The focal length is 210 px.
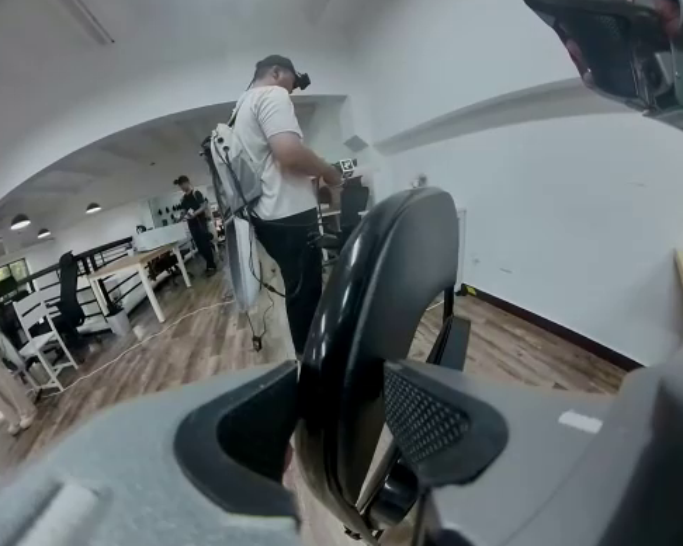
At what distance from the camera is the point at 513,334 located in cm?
120.3

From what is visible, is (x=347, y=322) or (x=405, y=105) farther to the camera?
(x=405, y=105)

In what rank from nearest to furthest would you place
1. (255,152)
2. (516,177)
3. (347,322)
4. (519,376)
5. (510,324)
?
(347,322) < (255,152) < (519,376) < (516,177) < (510,324)

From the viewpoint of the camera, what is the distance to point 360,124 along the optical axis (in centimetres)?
218.8

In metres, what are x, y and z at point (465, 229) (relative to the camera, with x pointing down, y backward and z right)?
(-0.365, -1.646, 1.070)

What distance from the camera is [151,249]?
7.520 ft

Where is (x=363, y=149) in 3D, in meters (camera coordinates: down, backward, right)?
(-1.609, -2.486, 0.289)

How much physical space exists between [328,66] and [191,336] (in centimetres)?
336.7

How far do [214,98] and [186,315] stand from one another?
2.490 metres

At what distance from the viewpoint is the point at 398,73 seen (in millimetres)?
1488

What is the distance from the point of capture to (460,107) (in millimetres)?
1147

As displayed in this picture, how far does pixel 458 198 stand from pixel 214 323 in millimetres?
2597

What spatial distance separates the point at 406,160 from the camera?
2.054 m

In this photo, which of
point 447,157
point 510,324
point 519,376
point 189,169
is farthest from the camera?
point 189,169

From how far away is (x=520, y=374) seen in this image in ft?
3.028

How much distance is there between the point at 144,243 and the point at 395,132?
11.207 ft

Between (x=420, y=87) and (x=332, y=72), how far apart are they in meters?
1.291

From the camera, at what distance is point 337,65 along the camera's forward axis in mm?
1909

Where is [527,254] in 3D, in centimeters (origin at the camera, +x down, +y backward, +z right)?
(-11.0, -119.0, 128.8)

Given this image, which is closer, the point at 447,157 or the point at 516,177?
the point at 516,177

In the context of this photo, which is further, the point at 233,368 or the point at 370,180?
the point at 370,180

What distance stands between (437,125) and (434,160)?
31.8cm

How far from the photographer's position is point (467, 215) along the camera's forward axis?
5.225 feet
